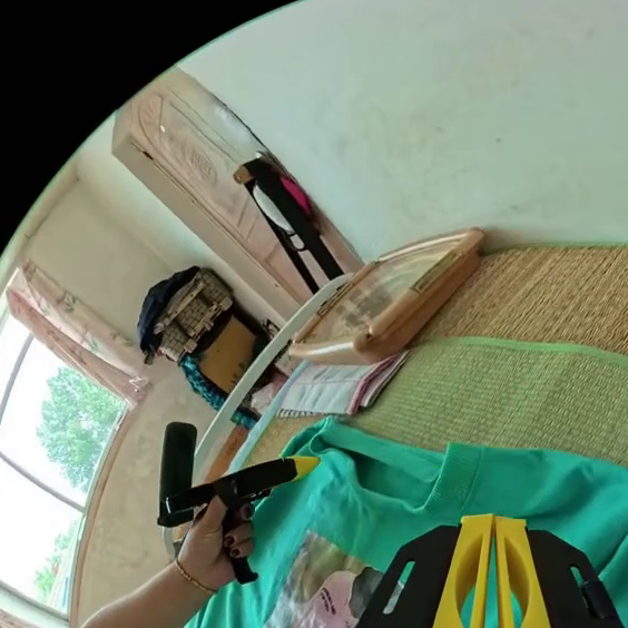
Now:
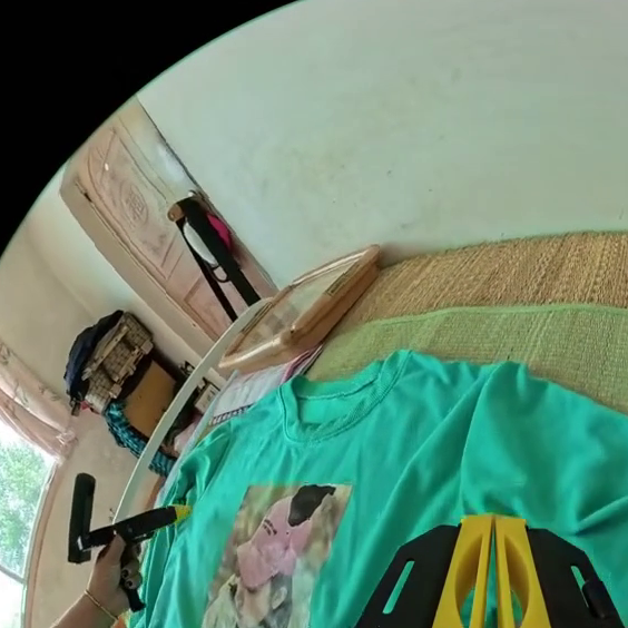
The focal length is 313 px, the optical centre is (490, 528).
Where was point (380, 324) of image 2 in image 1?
[479, 344]
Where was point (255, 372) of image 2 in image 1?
[329, 366]
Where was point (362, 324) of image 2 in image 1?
[457, 336]
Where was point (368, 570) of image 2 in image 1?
out of view
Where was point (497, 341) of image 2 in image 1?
out of view
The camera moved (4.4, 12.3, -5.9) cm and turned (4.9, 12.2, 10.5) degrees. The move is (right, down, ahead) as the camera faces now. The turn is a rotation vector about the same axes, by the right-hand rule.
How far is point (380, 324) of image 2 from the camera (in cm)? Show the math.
Same point in image 1: (479, 344)
Lens distortion: too large to triangulate
Depth ≈ 37.6 cm
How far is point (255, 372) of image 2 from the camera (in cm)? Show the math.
Same point in image 1: (329, 366)
Lens distortion: too large to triangulate
Depth ≈ 44.4 cm
